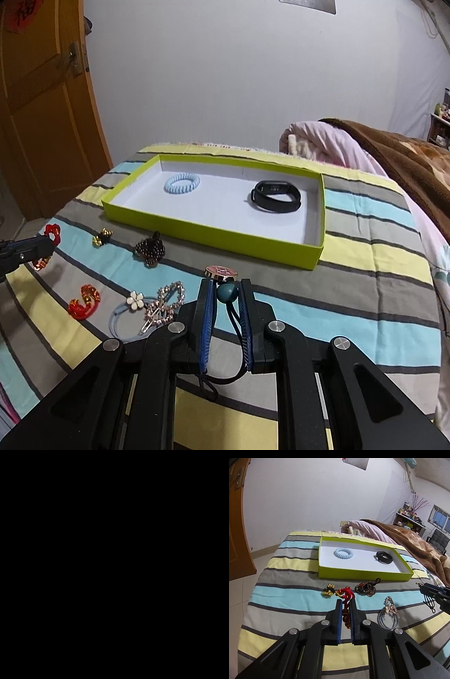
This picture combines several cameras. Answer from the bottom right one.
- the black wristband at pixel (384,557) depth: 32 cm
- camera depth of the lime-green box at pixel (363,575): 23 cm
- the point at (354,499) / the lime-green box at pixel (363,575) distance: 144 cm
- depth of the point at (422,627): 16 cm
